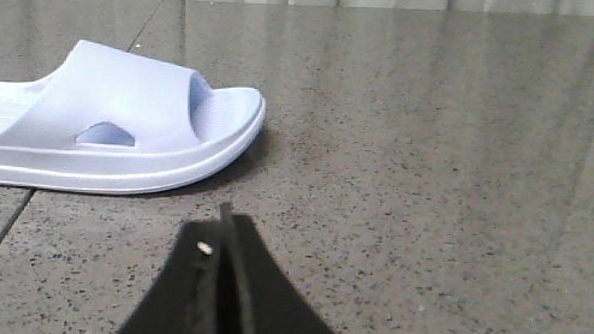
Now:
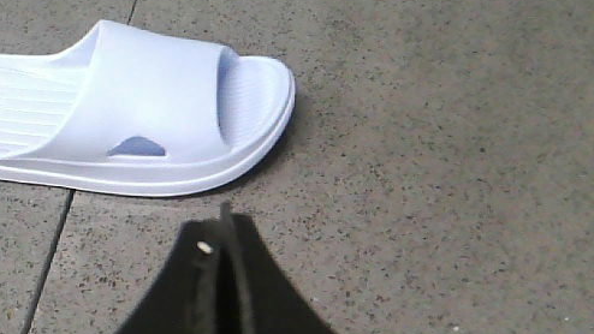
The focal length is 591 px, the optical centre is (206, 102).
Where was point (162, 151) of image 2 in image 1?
[132, 141]
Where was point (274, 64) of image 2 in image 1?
[245, 89]
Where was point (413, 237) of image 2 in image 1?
[393, 228]
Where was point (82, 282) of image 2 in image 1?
[33, 257]
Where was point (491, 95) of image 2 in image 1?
[458, 135]
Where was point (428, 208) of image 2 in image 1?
[407, 208]
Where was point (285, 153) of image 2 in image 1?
[258, 167]
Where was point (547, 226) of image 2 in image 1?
[531, 222]
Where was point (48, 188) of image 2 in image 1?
[7, 187]
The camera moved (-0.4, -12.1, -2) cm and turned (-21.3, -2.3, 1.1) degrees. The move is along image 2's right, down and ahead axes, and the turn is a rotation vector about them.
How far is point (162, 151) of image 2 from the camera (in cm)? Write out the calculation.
Same point in image 1: (132, 141)
Lens distortion: small
Without the rotation = (132, 141) rotated by (21.3, 2.3, -1.1) degrees = (152, -83)
Disparity in y = -83 - 151 = -234 px
Pixels from centre = -83 - 102 = -185 px
Depth = (focal length × move down - pixels from centre × move ahead) / disparity = (591 × (-12.1) - (-185) × (-2)) / (-234) = (-7151.1 - 370) / (-234) = -7521.1 / (-234) = 32.1 cm
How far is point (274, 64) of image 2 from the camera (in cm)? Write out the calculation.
Same point in image 1: (245, 89)
Lens distortion: small
Without the rotation = (245, 89) rotated by (21.3, 2.3, -1.1) degrees = (271, -145)
Disparity in y = -145 - 64 = -209 px
Pixels from centre = -145 - 102 = -247 px
Depth = (focal length × move down - pixels from centre × move ahead) / disparity = (591 × (-12.1) - (-247) × (-2)) / (-209) = (-7151.1 - 494) / (-209) = -7645.1 / (-209) = 36.6 cm
